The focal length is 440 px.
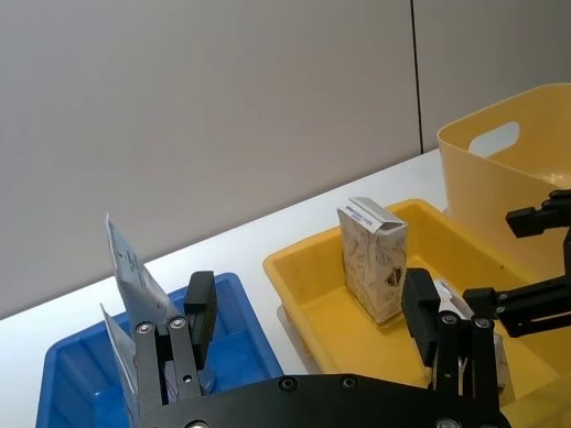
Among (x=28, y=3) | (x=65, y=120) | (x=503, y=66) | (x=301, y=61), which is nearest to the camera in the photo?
(x=28, y=3)

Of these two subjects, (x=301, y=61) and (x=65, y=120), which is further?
(x=301, y=61)

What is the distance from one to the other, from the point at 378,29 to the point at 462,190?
278 millimetres

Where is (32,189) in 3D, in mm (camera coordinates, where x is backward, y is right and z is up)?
(-484, -280, 27)

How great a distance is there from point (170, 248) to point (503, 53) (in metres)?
0.610

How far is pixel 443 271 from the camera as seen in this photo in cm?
43.8

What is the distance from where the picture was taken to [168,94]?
50.9 cm

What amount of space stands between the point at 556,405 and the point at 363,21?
503 mm

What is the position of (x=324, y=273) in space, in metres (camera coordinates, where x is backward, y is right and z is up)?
(-0.450, 0.041, -0.062)

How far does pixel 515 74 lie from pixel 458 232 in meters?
0.484

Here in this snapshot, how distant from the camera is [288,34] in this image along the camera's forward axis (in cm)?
54.5

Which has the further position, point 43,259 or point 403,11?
point 403,11

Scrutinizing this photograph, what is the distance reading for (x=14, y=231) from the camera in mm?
493

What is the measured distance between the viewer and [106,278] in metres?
0.569

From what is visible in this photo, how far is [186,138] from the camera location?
539 mm

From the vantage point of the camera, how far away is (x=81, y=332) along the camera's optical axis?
0.397 m

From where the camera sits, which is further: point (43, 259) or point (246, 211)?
point (246, 211)

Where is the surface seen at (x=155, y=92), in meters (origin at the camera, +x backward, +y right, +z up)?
(-0.502, -0.147, 0.138)

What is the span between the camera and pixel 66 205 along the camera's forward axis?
1.662 ft

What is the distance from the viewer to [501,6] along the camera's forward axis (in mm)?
659

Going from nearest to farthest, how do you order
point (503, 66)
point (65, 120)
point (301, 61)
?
1. point (65, 120)
2. point (301, 61)
3. point (503, 66)

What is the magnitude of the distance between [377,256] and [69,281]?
0.397 m

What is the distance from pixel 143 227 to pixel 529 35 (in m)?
0.673
